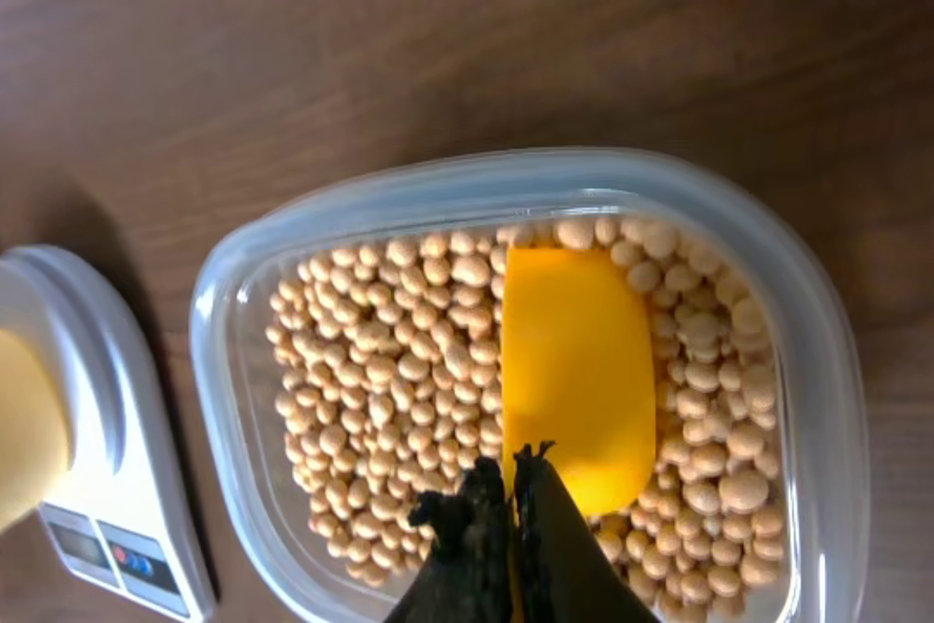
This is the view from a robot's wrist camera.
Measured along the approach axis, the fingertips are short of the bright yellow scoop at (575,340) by 29mm.
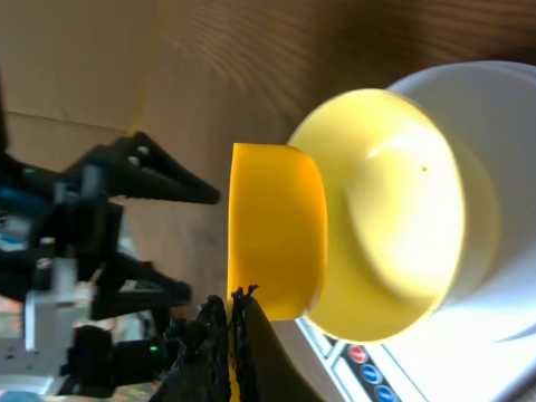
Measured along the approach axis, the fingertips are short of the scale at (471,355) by 55mm.
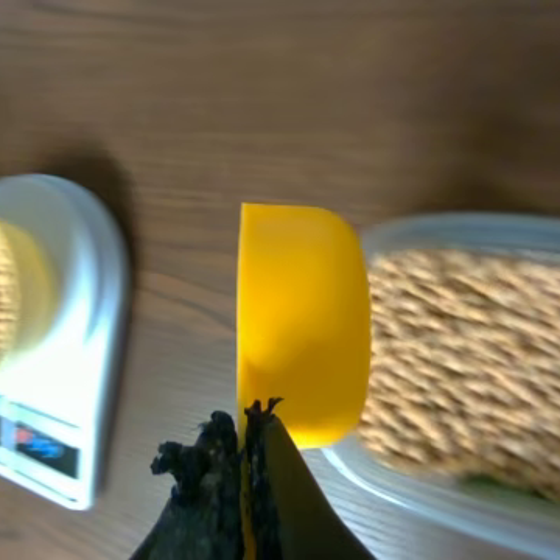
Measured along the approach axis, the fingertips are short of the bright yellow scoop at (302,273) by 33mm.
